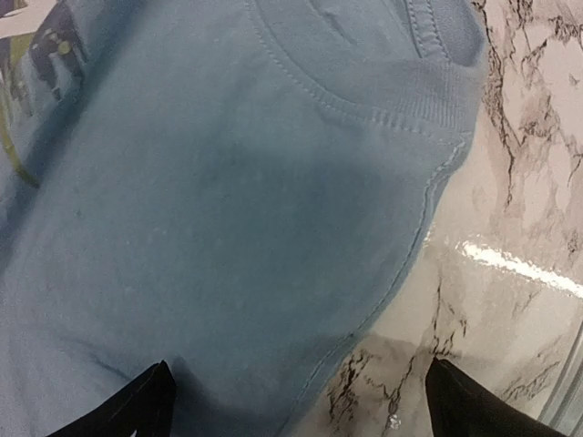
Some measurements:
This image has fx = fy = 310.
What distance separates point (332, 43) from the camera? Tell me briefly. Roughly 9.6 cm from the viewpoint.
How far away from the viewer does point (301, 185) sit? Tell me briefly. 9.9 cm, roughly.
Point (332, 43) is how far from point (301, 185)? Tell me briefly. Looks like 5.3 cm.
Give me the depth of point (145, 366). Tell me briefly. Somewhere near 10.6 cm.
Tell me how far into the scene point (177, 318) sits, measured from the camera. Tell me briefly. Close to 10.3 cm.
